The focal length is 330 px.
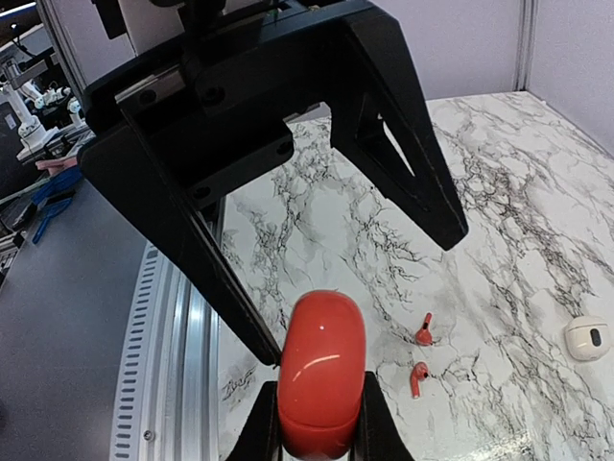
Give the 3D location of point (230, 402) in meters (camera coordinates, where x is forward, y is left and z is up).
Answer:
(0.276, 0.064, -0.164)

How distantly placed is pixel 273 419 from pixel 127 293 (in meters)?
0.397

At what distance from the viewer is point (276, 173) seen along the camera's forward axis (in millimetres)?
525

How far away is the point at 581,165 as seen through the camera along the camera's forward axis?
16.21 inches

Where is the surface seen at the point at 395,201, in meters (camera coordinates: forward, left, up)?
(0.121, -0.037, 0.010)

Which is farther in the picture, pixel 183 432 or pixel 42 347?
pixel 42 347

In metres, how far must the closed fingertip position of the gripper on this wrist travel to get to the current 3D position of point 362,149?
0.095

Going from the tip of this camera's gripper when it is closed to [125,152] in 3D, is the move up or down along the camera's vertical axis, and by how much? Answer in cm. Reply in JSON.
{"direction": "up", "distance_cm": 7.2}

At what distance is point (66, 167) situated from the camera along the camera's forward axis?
0.665 metres

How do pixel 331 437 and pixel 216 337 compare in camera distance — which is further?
pixel 216 337

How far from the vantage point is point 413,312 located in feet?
1.025

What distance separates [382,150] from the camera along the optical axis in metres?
0.129

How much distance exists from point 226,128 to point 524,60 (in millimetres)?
860

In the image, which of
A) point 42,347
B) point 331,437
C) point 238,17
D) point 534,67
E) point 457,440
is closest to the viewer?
point 331,437

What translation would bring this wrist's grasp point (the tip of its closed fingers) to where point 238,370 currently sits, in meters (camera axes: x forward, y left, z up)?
(0.207, 0.060, -0.087)

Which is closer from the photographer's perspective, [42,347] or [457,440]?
[457,440]

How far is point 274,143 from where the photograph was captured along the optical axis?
5.19 inches

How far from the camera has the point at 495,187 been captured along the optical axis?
1.356 ft

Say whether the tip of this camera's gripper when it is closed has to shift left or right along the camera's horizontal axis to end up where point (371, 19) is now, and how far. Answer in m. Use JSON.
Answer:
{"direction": "right", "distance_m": 0.023}

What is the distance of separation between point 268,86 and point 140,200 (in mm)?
55

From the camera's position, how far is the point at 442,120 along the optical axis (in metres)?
0.562

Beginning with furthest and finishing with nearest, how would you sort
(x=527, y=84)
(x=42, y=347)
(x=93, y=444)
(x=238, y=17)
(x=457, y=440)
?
(x=527, y=84) > (x=42, y=347) > (x=93, y=444) > (x=457, y=440) > (x=238, y=17)

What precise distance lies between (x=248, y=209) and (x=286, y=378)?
16.11 inches

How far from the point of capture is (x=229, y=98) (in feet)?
0.321

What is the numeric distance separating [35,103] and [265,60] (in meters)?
1.299

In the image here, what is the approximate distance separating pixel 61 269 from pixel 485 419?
624mm

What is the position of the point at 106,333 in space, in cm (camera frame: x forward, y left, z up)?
(35.7, 24.4, -13.4)
